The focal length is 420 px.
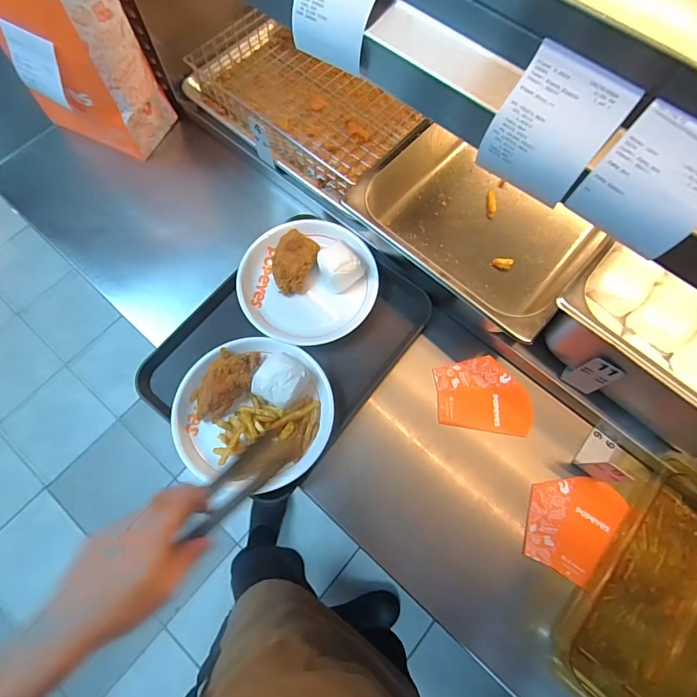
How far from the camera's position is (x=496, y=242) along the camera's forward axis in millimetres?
689

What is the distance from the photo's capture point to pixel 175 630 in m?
1.22

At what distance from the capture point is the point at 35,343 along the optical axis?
1.46 m

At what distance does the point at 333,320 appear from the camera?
66.2 centimetres

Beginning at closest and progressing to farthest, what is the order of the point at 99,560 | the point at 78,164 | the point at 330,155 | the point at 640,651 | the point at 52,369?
the point at 99,560 → the point at 640,651 → the point at 330,155 → the point at 78,164 → the point at 52,369

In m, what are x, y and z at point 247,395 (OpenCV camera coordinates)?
(-0.147, 0.068, 0.613)

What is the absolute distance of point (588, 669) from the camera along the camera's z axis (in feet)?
1.71

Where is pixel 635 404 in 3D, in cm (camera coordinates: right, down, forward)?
(40.8, 8.0, 59.7)

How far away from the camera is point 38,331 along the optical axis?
4.801 feet

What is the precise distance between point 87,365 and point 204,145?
959 millimetres

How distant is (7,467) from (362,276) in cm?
139.3

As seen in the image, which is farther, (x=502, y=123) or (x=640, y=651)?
(x=640, y=651)

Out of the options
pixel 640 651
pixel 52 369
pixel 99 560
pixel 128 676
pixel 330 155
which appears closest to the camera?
pixel 99 560

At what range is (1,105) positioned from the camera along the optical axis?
138.0 cm

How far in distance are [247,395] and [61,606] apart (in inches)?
13.26

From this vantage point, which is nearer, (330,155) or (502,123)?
(502,123)

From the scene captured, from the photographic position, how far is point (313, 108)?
2.528ft

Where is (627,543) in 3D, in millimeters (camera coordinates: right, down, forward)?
(370, 258, 557)

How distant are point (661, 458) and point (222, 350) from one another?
63.6cm

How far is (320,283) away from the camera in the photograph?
681 mm

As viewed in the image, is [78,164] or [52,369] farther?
[52,369]

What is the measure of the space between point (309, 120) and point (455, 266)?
38.5 centimetres

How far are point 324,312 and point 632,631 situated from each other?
0.59m
